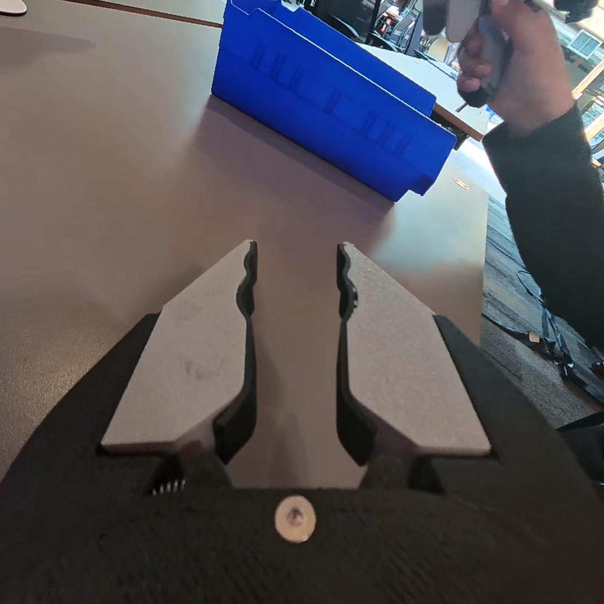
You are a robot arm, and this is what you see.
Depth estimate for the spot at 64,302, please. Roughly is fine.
It's about 7 inches away.
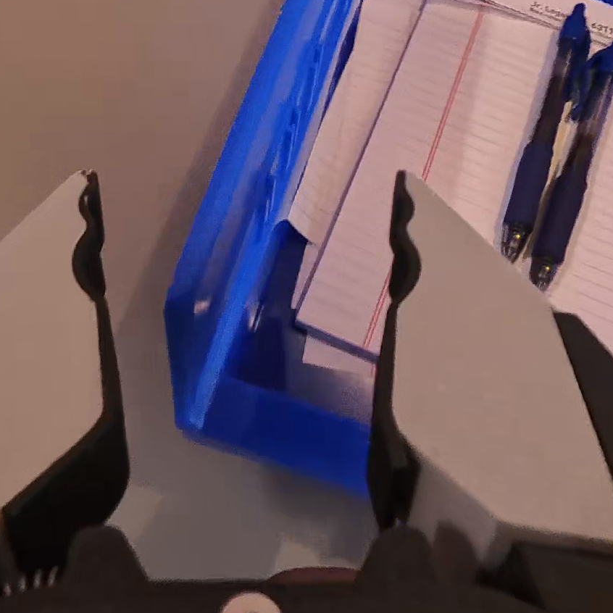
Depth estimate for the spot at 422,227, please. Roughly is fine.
It's about 4 inches away.
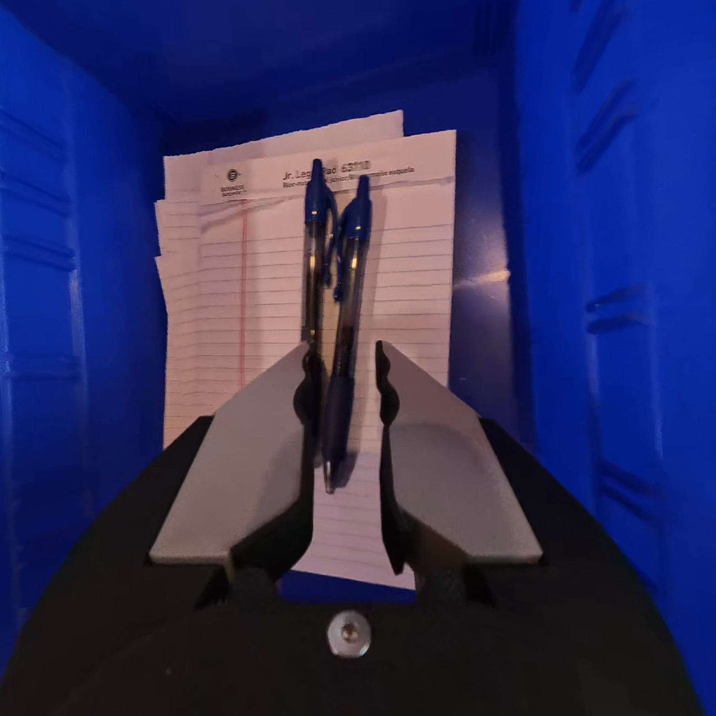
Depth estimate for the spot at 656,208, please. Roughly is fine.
It's about 3 inches away.
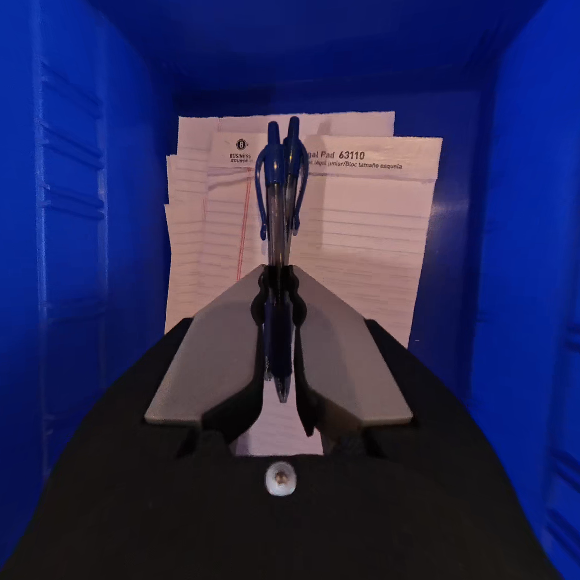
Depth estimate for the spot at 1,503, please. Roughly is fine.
It's about 4 inches away.
